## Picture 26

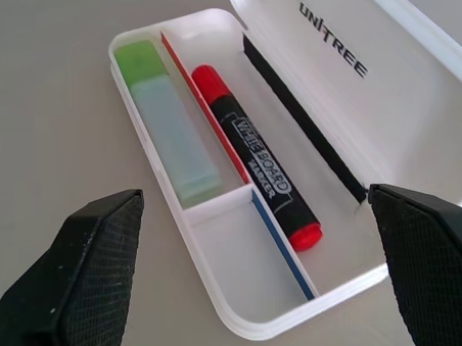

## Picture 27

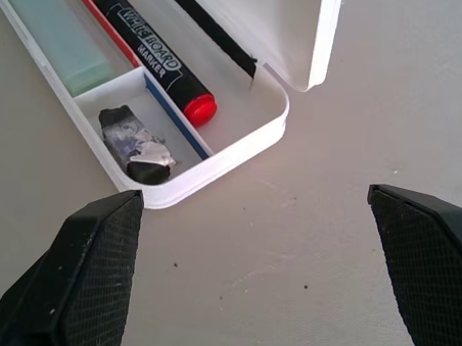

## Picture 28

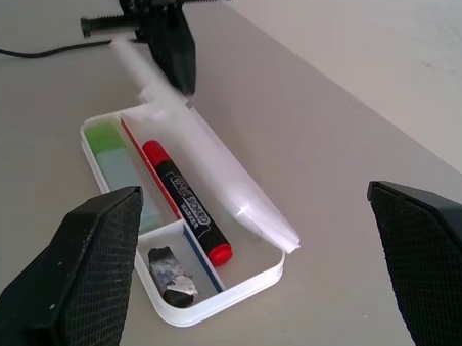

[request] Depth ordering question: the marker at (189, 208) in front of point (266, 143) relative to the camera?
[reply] yes
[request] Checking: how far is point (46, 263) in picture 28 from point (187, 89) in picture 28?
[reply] approx. 9.9 inches
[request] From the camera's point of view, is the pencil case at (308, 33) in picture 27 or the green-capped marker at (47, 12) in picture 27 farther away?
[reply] the green-capped marker
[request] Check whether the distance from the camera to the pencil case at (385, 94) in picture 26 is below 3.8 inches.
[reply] no
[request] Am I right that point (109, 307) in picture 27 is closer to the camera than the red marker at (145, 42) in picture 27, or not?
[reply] yes
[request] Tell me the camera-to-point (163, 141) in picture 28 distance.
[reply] approx. 13.9 inches
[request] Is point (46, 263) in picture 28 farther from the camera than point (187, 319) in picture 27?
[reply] no
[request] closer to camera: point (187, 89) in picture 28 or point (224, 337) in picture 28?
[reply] point (224, 337) in picture 28
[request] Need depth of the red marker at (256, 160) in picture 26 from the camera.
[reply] approx. 8.0 inches
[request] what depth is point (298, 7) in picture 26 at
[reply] approx. 7.6 inches
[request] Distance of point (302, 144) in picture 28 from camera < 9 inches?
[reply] no
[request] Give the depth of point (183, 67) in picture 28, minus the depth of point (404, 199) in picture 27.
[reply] 8.4 inches
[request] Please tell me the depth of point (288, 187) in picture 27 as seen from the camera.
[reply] approx. 7.5 inches
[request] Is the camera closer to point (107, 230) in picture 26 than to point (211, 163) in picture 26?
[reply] yes
